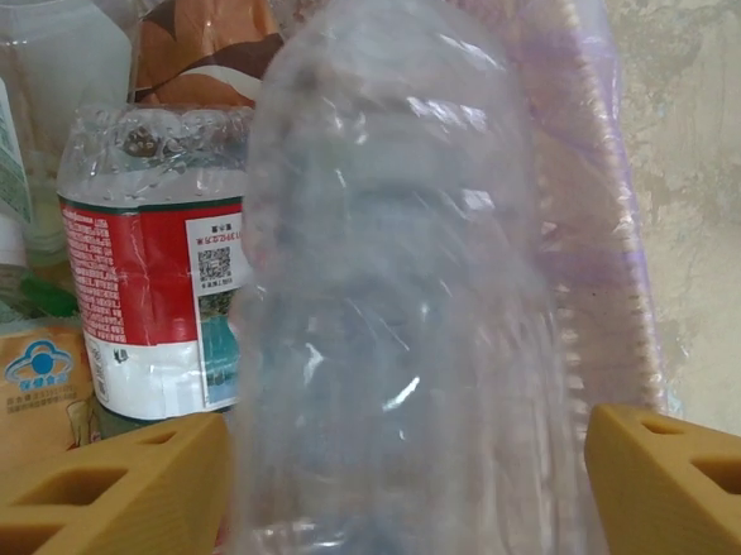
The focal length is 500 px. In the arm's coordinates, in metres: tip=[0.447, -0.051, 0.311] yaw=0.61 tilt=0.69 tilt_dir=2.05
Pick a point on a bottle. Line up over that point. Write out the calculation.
Bottle: at (68, 20)
Where the gripper would land: (361, 378)
Gap right in the image ≈ -0.096 m
Gap up in the image ≈ 0.109 m
Image right, in the arm's axes = (cos(yaw), sin(yaw)) = (cos(0.61), sin(0.61)) = (0.820, 0.573)
Image up, in the arm's axes = (-sin(yaw), cos(yaw)) = (-0.573, 0.820)
Move = gap right × image right + gap up × image up = -0.096 × (0.820, 0.573) + 0.109 × (-0.573, 0.820) = (-0.141, 0.034) m
Target = tip + move = (0.447, -0.051) + (-0.141, 0.034) = (0.306, -0.017) m
Length of the move = √((-0.141)² + 0.034²) = 0.145 m
Already lined up (within 0.02 m)? 0.145 ≥ 0.02, so no
